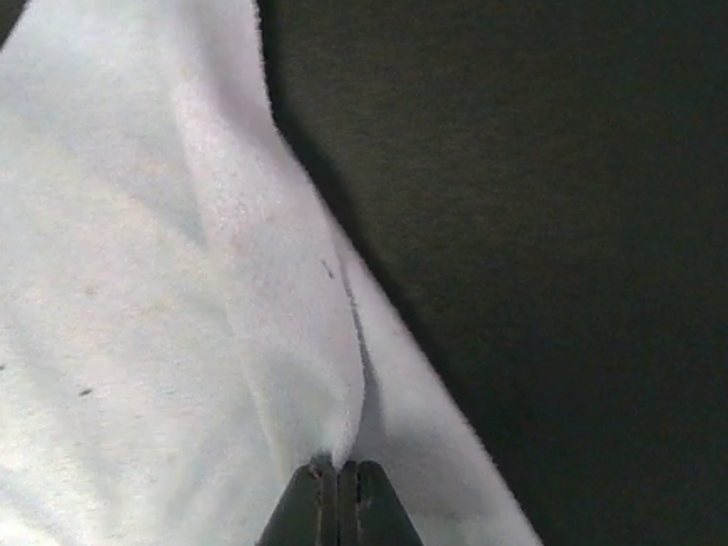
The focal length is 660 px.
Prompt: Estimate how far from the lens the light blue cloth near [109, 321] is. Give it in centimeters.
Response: 9.8 centimetres

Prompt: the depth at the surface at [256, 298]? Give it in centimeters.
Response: 9.3 centimetres

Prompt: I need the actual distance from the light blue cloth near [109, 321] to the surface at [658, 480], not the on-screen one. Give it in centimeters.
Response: 8.4 centimetres

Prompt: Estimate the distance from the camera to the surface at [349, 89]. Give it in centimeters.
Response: 9.4 centimetres

